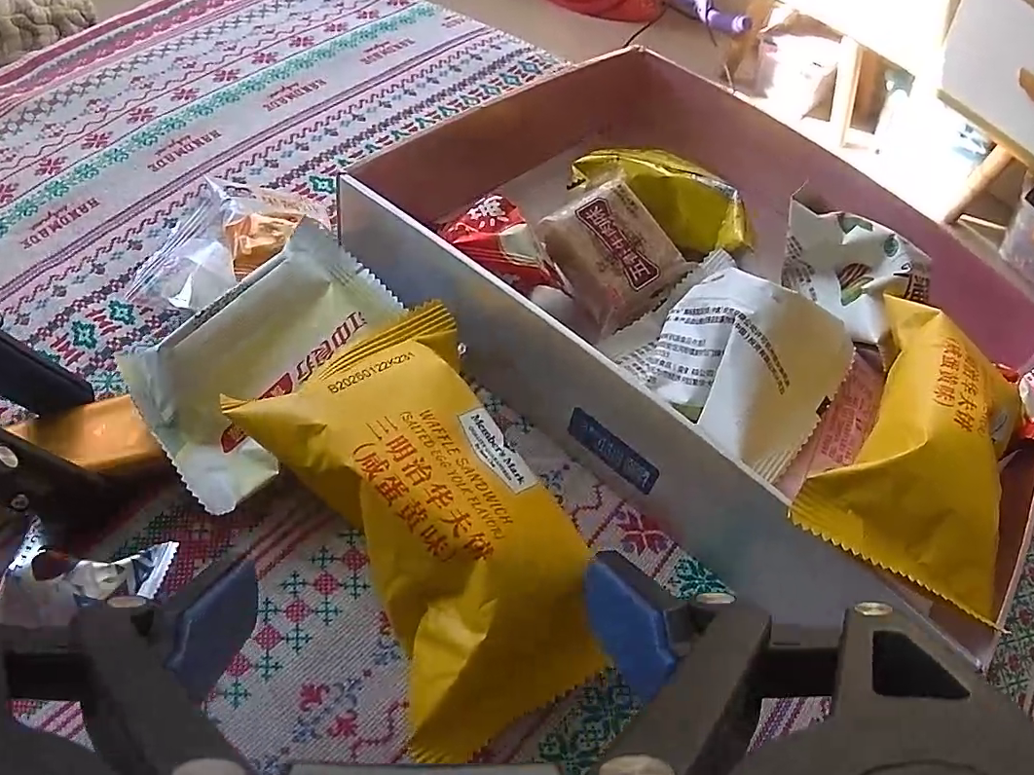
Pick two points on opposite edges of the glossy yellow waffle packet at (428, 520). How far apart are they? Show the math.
Physical span ≈ 9.9 cm
Edges: (338, 355), (532, 709)
Apparent span = √((532 − 338)² + (709 − 355)²) = 404 px
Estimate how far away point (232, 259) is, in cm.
24.6
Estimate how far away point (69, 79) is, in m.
0.364
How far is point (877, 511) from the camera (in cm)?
15.6
